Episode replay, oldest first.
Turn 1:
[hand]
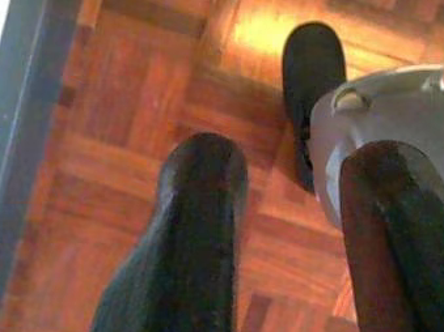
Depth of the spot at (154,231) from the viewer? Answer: Close to 7.4 centimeters.
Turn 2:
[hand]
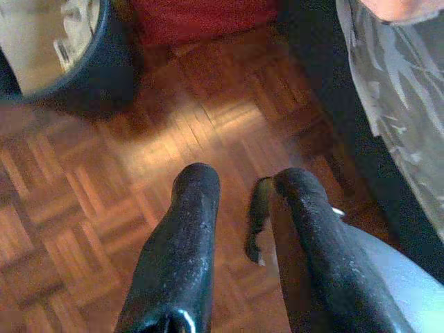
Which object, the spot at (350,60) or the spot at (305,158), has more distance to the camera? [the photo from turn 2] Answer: My answer is the spot at (305,158).
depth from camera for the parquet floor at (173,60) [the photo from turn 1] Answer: 60.0 centimeters or so.
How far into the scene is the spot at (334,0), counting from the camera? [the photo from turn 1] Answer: Depth: 57.5 centimeters.
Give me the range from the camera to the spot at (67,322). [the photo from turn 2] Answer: Somewhere near 63.0 centimeters.
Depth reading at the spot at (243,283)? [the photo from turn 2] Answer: Close to 63.3 centimeters.
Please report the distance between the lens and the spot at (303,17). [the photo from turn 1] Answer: The depth is 58.1 centimeters.
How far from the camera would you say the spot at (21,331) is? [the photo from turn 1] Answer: Approximately 66.3 centimeters.
